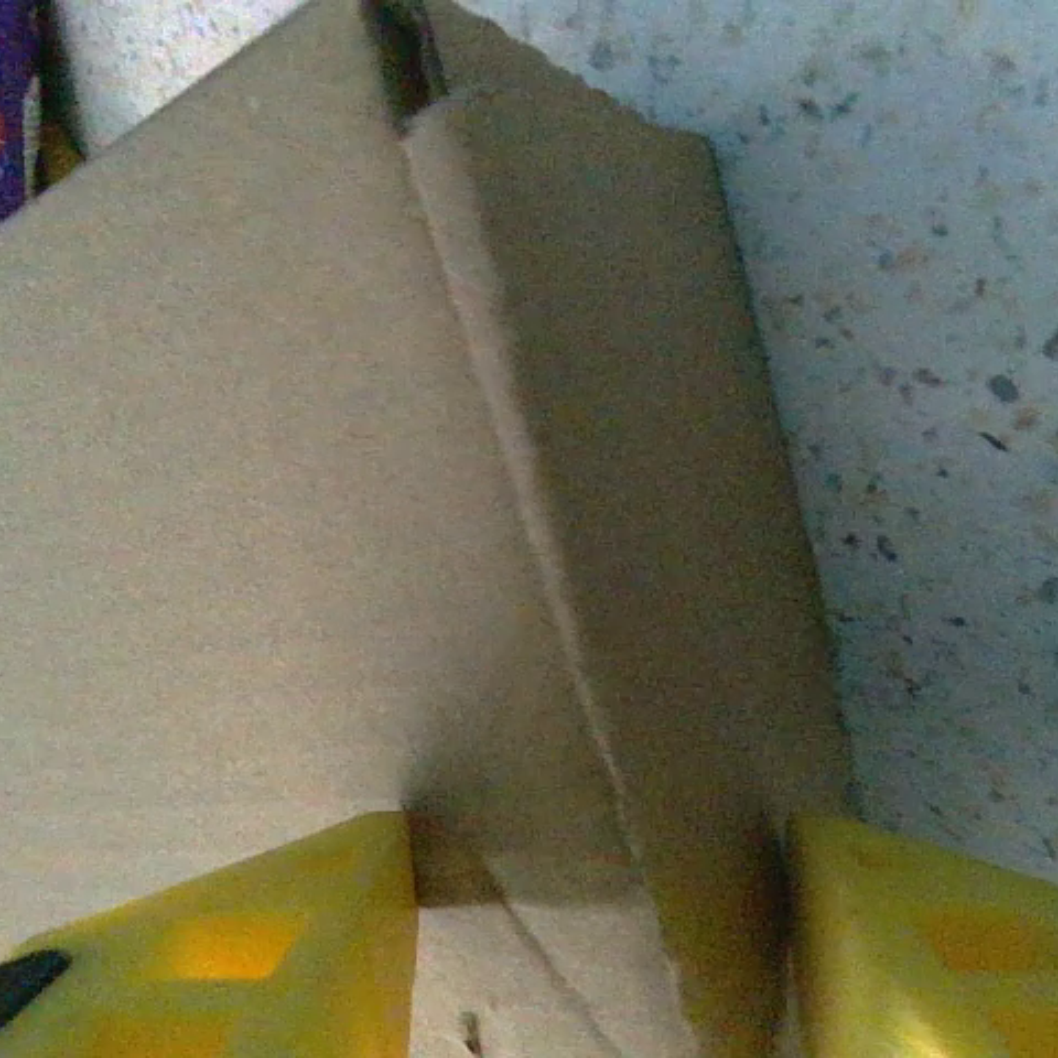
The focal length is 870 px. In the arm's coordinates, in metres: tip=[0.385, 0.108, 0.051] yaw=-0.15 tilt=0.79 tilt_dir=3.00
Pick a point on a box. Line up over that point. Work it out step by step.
Box: pixel (338, 479)
Spot straight below the gripper: (602, 858)
Gap right in the picture ~ -0.022 m
Gap up in the picture ~ 0.042 m
Picture right, in the arm's axes = (cos(yaw), sin(yaw)) = (cos(-0.15), sin(-0.15)) = (0.989, -0.149)
Picture up, in the arm's axes = (-sin(yaw), cos(yaw)) = (0.149, 0.989)
Move = gap right * picture right + gap up * picture up = -0.022 * (0.989, -0.149) + 0.042 * (0.149, 0.989) = (-0.015, 0.045) m
Goal = tip + move = (0.385, 0.108) + (-0.015, 0.045) = (0.370, 0.153) m
Length of the move = sqrt((-0.015)**2 + 0.045**2) = 0.047 m
Lined up before the move (within 0.02 m)? 0.047 >= 0.02, so no
